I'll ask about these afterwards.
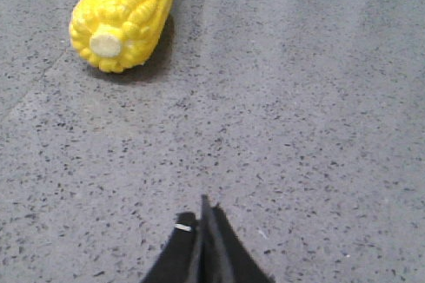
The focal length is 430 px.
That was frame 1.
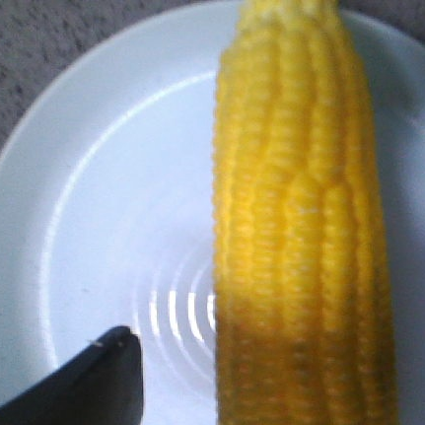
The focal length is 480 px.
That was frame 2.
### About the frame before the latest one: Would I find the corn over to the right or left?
left

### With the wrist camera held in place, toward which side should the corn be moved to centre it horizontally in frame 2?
left

